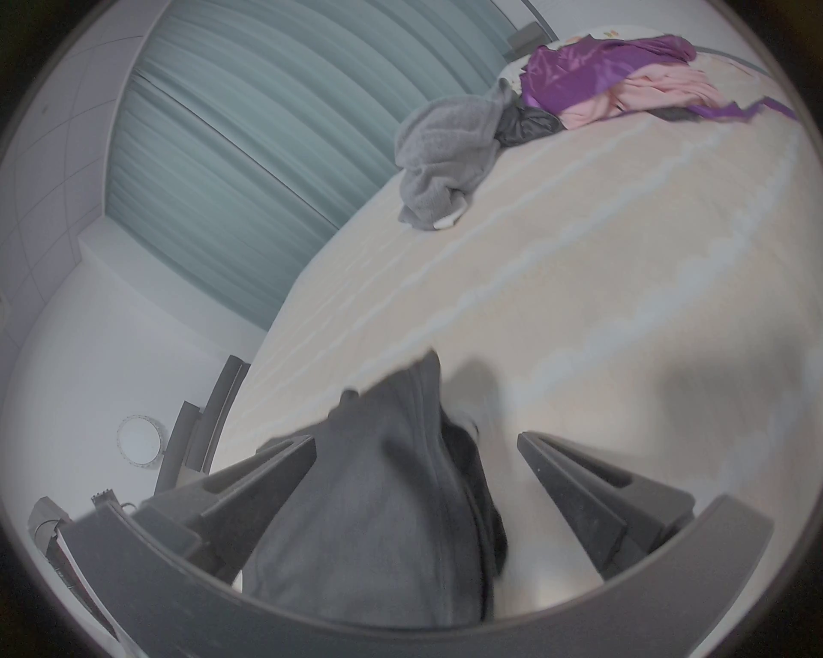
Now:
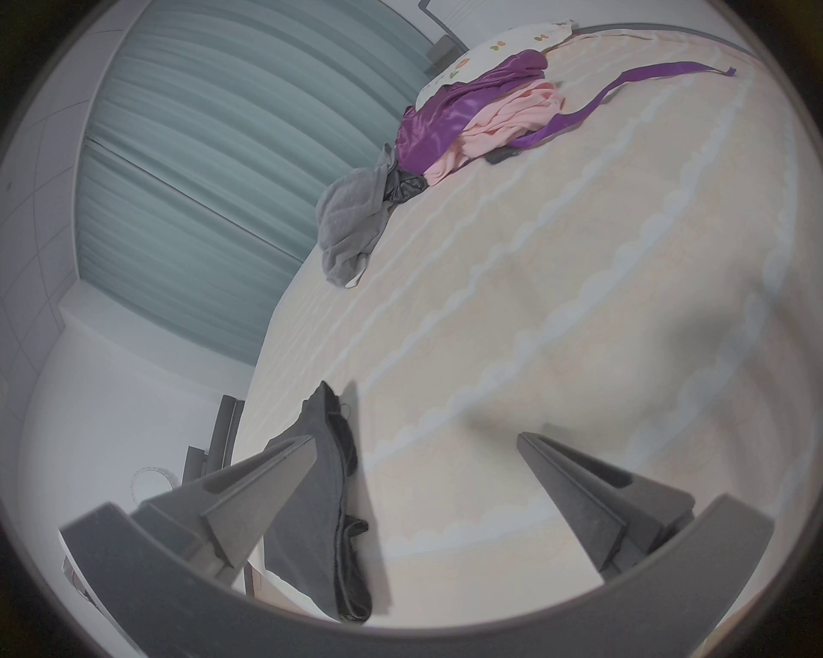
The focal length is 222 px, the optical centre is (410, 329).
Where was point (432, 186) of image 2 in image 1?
[572, 129]
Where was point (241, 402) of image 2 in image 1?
[246, 366]
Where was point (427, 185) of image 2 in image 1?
[563, 128]
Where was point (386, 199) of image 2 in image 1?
[496, 137]
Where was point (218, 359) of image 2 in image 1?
[233, 317]
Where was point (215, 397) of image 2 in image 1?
[221, 356]
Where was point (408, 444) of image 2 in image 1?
hidden
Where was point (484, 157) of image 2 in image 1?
[651, 112]
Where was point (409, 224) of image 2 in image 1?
[552, 158]
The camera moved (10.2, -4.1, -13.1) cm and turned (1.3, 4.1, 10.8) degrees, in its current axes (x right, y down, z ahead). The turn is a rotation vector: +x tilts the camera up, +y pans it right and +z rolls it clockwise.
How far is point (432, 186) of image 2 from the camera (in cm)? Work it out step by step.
In image 1: (572, 129)
Lens distortion: too large to triangulate
Depth by eye ≈ 32.8 cm
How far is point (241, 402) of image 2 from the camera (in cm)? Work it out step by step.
In image 1: (246, 366)
Lens distortion: too large to triangulate
Depth by eye ≈ 202.0 cm
